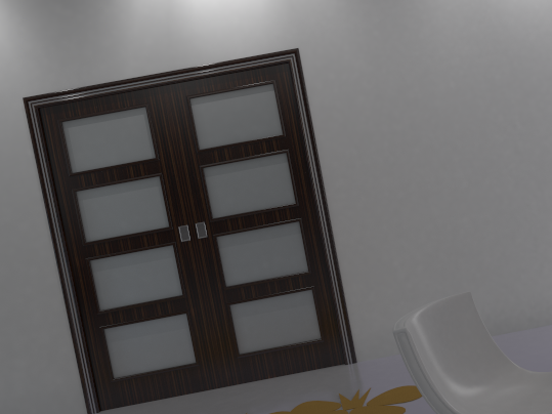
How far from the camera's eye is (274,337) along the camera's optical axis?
5948 millimetres

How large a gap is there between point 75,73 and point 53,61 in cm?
15

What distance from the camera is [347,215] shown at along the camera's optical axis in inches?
230

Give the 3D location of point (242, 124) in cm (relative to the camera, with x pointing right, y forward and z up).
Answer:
(-21, 586, 53)

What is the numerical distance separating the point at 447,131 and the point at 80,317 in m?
2.63

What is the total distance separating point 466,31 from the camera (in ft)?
18.7

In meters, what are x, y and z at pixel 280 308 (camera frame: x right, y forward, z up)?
(0.03, 5.94, -0.66)

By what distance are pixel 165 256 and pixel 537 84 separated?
8.66 ft

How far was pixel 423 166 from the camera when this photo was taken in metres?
5.79

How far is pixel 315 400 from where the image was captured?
5234 mm

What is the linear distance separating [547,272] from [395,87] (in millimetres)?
1554

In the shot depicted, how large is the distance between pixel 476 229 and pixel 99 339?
2531 mm

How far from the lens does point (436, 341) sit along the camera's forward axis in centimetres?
317

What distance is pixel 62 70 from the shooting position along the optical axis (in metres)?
5.85

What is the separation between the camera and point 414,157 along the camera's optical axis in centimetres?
579

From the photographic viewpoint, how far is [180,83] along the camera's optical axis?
5.84m

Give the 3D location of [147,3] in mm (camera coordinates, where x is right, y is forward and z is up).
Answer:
(-802, 5798, 1282)

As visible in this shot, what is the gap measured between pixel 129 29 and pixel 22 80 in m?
0.75
